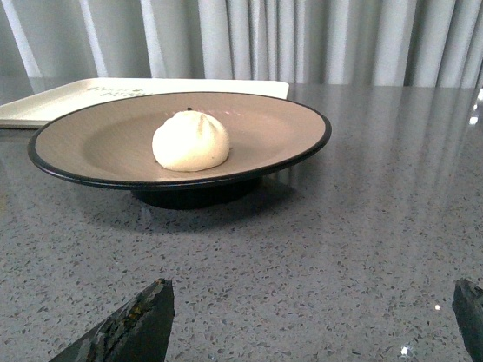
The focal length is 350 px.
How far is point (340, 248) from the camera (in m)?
0.216
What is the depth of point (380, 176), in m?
0.312
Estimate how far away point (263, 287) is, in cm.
18.5
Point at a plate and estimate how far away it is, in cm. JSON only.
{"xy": [97, 145], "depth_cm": 27.6}
